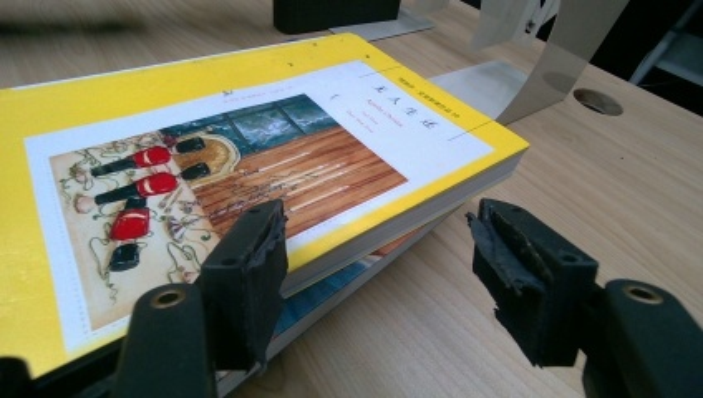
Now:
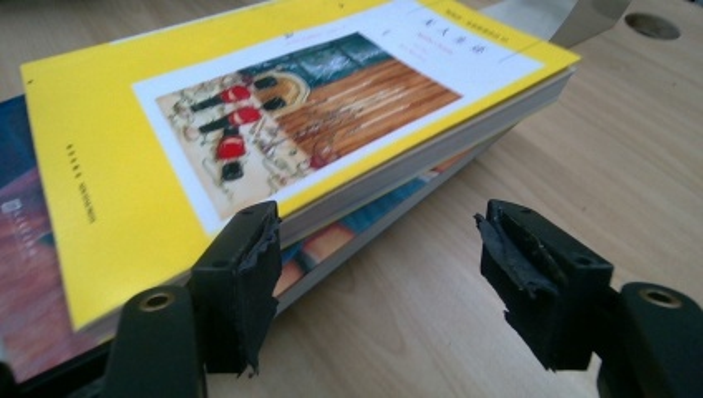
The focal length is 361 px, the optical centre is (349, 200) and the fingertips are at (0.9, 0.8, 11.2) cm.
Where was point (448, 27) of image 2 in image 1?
[400, 96]
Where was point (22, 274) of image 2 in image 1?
out of view
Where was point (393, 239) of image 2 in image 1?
[334, 322]
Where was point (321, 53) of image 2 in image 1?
[261, 115]
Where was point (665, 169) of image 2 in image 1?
[621, 245]
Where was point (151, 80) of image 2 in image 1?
[51, 135]
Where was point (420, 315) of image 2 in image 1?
out of view
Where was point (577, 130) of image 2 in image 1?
[534, 201]
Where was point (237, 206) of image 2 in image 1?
[119, 309]
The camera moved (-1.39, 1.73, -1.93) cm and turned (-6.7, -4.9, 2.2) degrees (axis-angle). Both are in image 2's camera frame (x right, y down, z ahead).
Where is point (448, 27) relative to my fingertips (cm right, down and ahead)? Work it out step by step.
Same point in image 1: (400, 96)
Lens distortion: small
With the camera's turn undone = (400, 96) rotated by (6.7, 4.9, -2.2) degrees = (430, 44)
Shift in x = 430 − 448 = -18 px
Pixels from centre = 430 − 349 = 81 px
Depth = (focal length × move right − pixels from centre × move ahead) / shift = (361 × (-1.39) − 81 × (-1.93)) / (-18) = (-501.79 − (-156.33)) / (-18) = -345.46 / (-18) = 19.2 cm
Right of the camera = (x − centre x) × depth / focal length = (448 − 349) × 19.2 / 361 = 5.3 cm
Down from the camera = (y − centre y) × depth / focal length = (27 − 200) × 19.2 / 361 = -9.2 cm
From the fingertips = (right, down, depth) − fingertips = (5.3, -9.2, 19.2) − (0.9, 0.8, 11.2) = (4.4, -10.0, 8.0) cm
Would the fingertips close on that exact spot? no
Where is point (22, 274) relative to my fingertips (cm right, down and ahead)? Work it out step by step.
Same point in image 1: out of view, so can't triangulate
Depth by eye ≈ 12.0 cm
Right of the camera = (x − centre x) × depth / focal length = (22 − 349) × 12.0 / 361 = -10.9 cm
Down from the camera = (y − centre y) × depth / focal length = (274 − 200) × 12.0 / 361 = 2.5 cm
From the fingertips = (right, down, depth) − fingertips = (-10.9, 2.5, 12.0) − (0.9, 0.8, 11.2) = (-11.8, 1.7, 0.8) cm
Would the fingertips close on that exact spot? no
